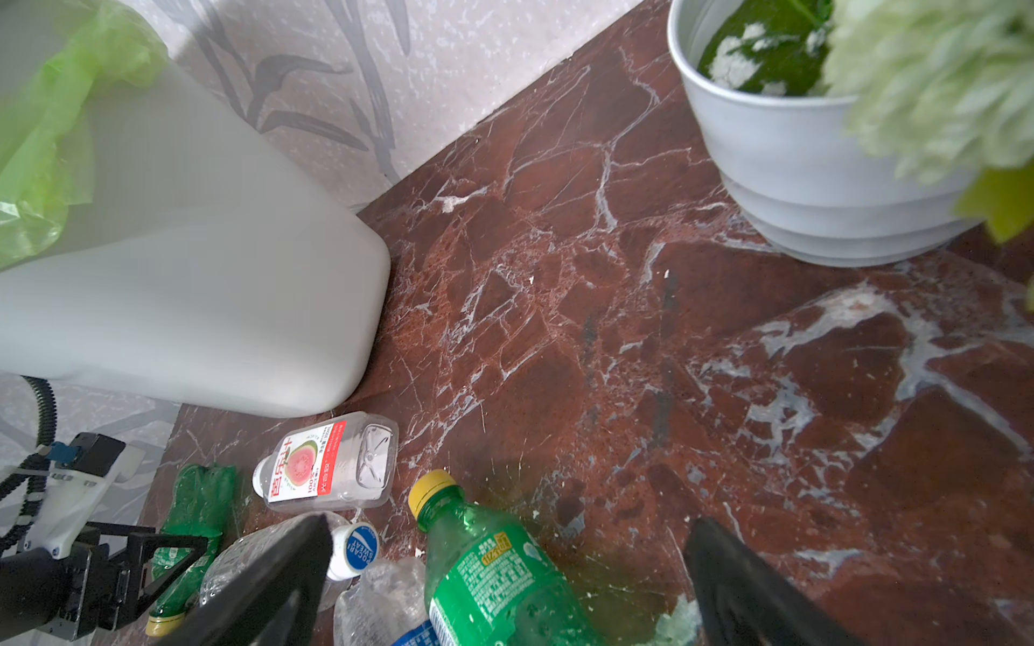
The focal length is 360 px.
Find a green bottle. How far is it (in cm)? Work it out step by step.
Pixel: (497, 593)
Endpoints: (428, 609), (537, 546)
Span in pixels = √((537 - 428)² + (609 - 546)²) = 126 px
True span ≈ 5.7 cm
Distance from the camera = focal length · true span / span in pixels = 360 · 5.7 / 126 = 16.3 cm
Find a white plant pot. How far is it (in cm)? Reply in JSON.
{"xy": [820, 196], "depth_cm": 12.6}
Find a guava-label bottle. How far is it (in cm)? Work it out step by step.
Pixel: (328, 469)
Endpoints: (321, 422), (330, 510)
Span in pixels = √((330 - 321)² + (510 - 422)²) = 88 px
True span ≈ 6.7 cm
Distance from the camera = focal length · true span / span in pixels = 360 · 6.7 / 88 = 27.4 cm
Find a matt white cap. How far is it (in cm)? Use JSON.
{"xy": [357, 541], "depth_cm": 24.7}
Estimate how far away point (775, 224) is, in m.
0.158
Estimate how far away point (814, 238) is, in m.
0.153
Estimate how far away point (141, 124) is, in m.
0.226
